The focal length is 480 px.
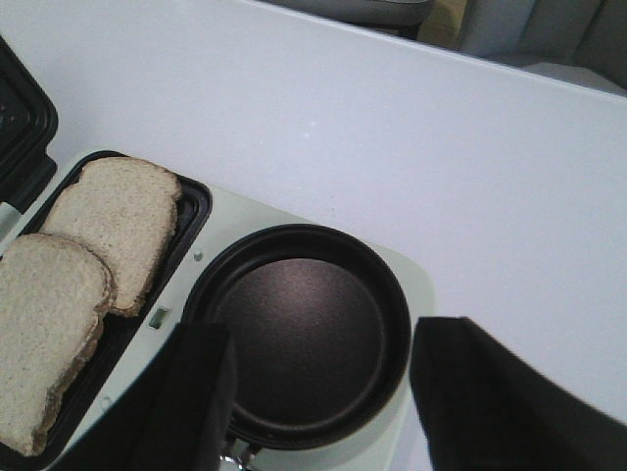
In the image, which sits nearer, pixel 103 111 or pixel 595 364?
pixel 595 364

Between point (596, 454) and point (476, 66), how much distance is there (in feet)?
1.876

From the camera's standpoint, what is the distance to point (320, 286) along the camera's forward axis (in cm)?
37.8

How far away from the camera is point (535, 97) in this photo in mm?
545

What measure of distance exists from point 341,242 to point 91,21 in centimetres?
47.4

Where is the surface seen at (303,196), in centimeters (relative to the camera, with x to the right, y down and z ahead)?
(-0.8, -2.7, 48.3)

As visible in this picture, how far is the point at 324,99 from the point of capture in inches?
21.56

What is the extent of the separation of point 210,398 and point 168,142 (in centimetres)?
46.2

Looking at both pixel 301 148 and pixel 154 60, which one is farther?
pixel 154 60

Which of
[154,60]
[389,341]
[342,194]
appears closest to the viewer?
[389,341]

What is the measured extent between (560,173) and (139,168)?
0.410 m

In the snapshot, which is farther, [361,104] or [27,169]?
[361,104]

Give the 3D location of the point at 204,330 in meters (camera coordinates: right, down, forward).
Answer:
(-0.025, 0.025, 0.115)

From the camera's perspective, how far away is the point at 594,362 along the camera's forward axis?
405 millimetres

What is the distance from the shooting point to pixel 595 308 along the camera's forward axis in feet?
1.402

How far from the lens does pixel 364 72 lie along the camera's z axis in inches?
22.37

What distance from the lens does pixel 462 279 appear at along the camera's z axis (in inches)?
17.38

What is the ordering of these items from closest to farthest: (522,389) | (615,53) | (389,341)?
(522,389)
(389,341)
(615,53)

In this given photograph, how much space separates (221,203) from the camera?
41.1cm

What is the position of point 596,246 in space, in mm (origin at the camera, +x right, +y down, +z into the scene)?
(267, 21, 456)

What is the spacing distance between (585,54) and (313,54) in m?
0.674

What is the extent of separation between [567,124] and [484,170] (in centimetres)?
11.6

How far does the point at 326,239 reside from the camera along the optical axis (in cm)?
37.6
